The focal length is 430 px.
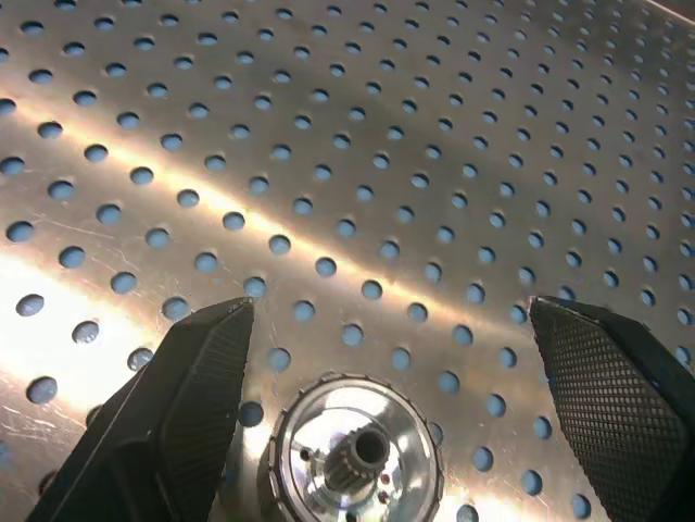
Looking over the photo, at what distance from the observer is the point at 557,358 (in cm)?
9.1

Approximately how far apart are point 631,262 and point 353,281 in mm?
119

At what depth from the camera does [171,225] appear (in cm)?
12.7

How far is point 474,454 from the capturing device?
0.122 metres

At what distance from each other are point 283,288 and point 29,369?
0.066 metres

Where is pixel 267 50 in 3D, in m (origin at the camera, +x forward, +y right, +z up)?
(0.168, -0.029, 0.083)

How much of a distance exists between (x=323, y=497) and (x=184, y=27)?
0.547 ft

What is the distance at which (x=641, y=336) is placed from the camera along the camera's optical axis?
0.074 m

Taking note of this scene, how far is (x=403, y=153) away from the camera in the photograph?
16.3 centimetres

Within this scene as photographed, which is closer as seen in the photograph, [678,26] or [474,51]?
[474,51]

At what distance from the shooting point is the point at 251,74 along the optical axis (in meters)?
0.161

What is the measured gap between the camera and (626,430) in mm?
69

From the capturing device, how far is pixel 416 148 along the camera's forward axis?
166mm

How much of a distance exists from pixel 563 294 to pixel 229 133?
0.132 meters

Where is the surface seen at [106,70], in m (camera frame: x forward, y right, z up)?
(0.146, -0.081, 0.066)

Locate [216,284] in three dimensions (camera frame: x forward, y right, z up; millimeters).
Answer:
(123, -36, -7)

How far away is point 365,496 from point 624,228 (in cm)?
15.6

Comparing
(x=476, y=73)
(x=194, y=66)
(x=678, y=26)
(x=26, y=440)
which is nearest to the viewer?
(x=26, y=440)

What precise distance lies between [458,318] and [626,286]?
0.078m

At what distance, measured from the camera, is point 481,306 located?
5.64 inches

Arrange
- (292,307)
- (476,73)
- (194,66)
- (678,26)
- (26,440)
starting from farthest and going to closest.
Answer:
1. (678,26)
2. (476,73)
3. (194,66)
4. (292,307)
5. (26,440)

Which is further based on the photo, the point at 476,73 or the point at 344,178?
the point at 476,73

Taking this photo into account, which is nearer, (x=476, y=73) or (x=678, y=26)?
(x=476, y=73)
